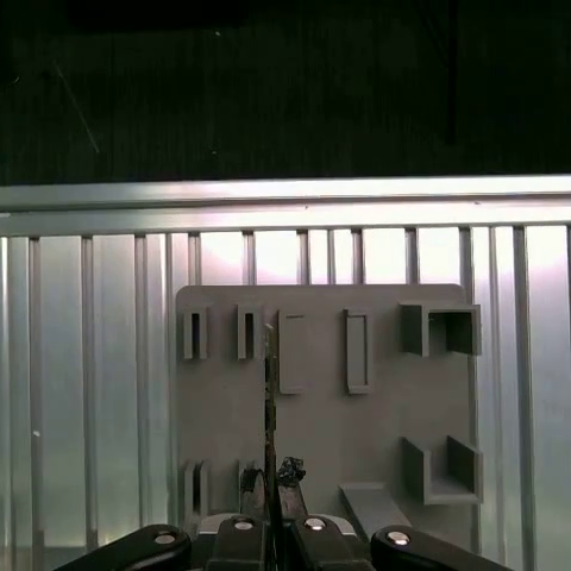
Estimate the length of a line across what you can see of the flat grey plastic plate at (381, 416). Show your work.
Real size ≈ 20.9 cm
Edges: (177, 416), (471, 416)
Size in the image = 471 − 177 = 294 px
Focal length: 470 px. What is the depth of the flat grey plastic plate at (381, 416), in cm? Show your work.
Distance from the camera = focal length × real size / size in the image = 470 × 20.9 / 294 = 33.4 cm
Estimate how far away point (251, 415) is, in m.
0.335
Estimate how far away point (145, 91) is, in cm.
113.3
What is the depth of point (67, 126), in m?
1.132
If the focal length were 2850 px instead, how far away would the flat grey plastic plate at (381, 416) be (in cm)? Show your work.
Distance from the camera = focal length × real size / size in the image = 2850 × 20.9 / 294 = 202.6 cm
